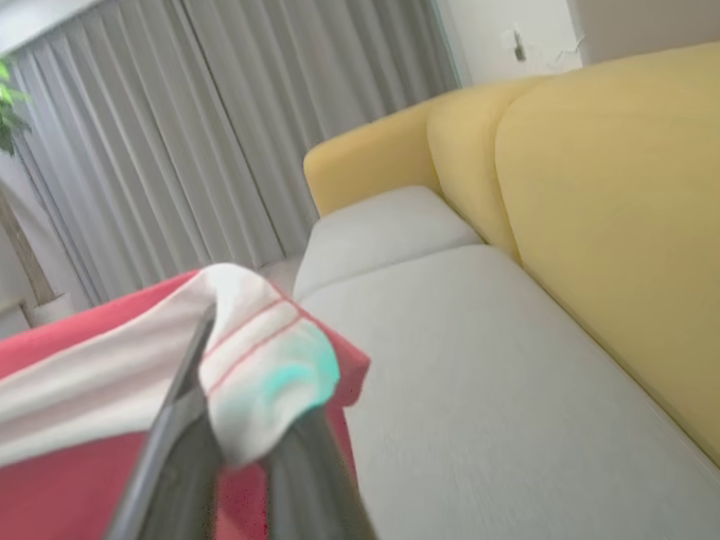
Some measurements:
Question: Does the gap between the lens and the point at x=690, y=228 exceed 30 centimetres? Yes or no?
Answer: yes

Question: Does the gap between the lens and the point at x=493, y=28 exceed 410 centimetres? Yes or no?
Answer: no

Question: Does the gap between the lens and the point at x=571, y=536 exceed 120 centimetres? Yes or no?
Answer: no

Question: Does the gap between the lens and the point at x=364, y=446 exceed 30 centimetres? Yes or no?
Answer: yes

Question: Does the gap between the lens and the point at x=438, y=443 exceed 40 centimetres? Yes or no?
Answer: yes

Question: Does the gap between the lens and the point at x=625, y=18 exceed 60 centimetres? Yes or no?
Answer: yes

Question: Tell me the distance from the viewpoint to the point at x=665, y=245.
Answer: 63.2 centimetres

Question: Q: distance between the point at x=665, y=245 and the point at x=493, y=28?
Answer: 185.7 centimetres

